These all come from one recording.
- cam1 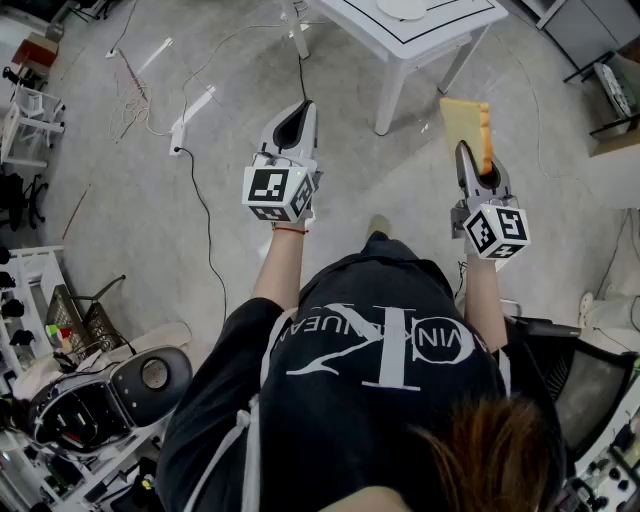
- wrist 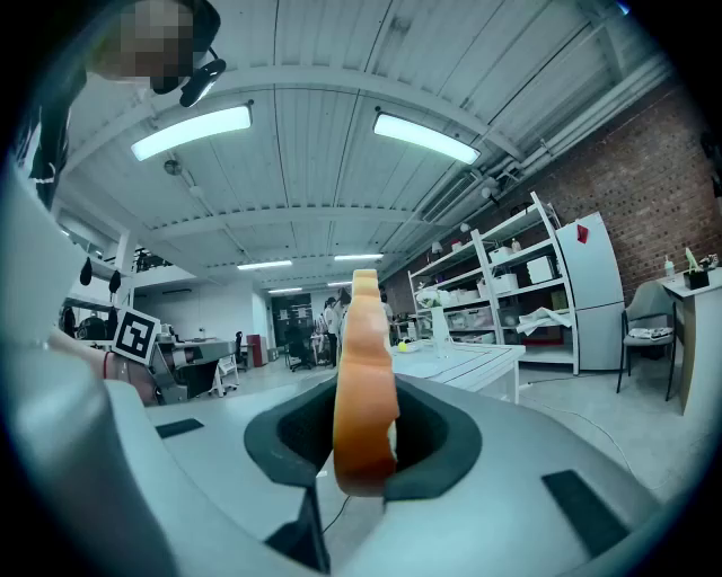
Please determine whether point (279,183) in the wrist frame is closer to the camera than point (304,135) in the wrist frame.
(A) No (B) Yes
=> (A)
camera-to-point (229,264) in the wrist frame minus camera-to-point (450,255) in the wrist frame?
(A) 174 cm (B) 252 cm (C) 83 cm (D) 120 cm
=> (D)
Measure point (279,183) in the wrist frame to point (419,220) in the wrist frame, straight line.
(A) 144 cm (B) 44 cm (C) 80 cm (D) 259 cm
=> (D)
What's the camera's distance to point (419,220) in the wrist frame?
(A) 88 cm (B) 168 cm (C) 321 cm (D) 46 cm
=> (C)
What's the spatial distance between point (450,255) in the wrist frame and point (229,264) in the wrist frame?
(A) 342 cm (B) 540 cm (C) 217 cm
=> (B)
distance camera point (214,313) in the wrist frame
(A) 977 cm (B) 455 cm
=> (B)
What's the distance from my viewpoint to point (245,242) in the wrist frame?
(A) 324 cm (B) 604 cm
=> (A)
